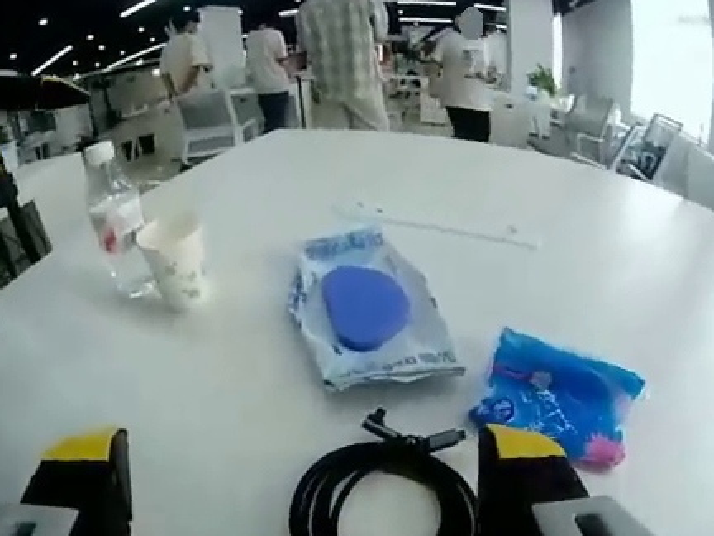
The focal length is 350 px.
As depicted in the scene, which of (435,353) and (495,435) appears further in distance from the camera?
(435,353)

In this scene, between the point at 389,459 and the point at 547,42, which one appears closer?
the point at 389,459

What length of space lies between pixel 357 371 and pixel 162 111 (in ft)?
16.491

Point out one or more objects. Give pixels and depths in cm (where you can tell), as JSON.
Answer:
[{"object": "cable", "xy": [380, 521]}, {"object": "blue packet", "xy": [559, 397], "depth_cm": 21.2}, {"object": "white table", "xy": [562, 224], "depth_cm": 49.0}, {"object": "cup", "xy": [174, 260], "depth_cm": 28.1}, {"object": "clear packet", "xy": [367, 306]}]

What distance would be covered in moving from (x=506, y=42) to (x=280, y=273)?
18.511 ft

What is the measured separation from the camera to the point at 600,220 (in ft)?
1.674

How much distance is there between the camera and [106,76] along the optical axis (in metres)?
4.126

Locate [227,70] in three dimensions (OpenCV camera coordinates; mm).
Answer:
(-1858, -3071, 4477)

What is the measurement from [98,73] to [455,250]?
6.558 metres

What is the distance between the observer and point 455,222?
0.482 meters

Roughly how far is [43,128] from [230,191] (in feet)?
19.312

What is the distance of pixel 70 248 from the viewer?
0.445 metres

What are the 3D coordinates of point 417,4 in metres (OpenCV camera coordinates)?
(1.183, -4.313, 4.507)

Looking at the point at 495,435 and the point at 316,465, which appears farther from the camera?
the point at 316,465

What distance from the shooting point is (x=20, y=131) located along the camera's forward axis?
3.203 m

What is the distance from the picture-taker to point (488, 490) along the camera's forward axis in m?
0.076

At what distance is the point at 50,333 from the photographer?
27.9 centimetres

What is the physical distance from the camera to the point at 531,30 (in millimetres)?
3821
